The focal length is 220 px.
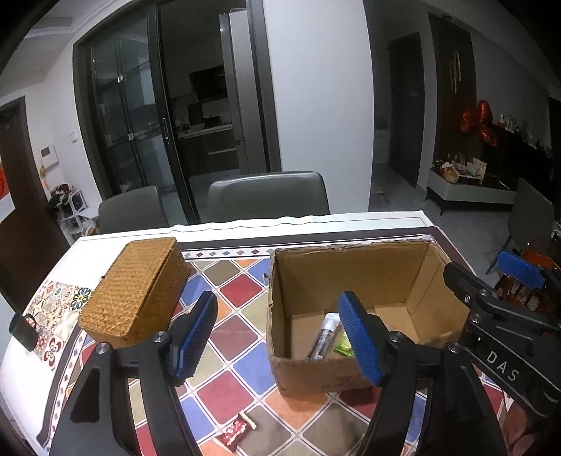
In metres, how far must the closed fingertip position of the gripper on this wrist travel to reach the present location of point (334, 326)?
0.21

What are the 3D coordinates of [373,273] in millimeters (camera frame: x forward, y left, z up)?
(289, -138, -51)

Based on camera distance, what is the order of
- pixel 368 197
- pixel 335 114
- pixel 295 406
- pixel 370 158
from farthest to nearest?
pixel 368 197 > pixel 370 158 > pixel 335 114 > pixel 295 406

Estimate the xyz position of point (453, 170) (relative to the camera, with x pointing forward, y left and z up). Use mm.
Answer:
(1558, -1774, 684)

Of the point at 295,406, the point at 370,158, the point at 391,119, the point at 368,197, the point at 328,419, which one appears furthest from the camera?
the point at 391,119

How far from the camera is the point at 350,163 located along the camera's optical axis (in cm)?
126.5

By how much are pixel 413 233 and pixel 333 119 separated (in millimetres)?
910

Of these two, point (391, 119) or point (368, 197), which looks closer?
point (368, 197)

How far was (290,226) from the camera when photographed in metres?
0.60

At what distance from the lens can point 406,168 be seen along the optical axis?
2593 mm

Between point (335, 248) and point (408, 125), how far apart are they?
10.106 feet

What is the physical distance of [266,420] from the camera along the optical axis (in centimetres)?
21.6

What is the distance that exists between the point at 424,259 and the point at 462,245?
1883 millimetres

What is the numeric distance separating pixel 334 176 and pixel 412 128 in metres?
1.99

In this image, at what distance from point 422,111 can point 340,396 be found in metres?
2.90

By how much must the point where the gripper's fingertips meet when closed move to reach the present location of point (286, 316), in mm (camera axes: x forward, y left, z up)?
(219, -15, -98)

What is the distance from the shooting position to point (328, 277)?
29.4 cm

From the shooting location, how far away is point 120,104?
1.07 metres

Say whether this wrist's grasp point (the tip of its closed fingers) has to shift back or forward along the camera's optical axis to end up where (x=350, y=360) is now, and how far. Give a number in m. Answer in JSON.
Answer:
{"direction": "forward", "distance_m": 0.019}

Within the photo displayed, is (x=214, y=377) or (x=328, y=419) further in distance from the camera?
(x=214, y=377)

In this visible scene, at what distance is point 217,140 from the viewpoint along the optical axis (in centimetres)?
299.3

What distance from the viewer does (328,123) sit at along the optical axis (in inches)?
44.06

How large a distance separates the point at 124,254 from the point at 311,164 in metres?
1.16

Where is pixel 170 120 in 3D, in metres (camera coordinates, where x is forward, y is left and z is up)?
(1.204, 0.744, 0.817)

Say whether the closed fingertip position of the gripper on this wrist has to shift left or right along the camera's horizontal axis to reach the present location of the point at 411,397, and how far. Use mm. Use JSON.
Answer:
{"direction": "right", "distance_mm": 42}

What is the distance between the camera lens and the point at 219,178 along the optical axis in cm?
305.3

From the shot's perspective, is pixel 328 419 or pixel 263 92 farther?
pixel 263 92
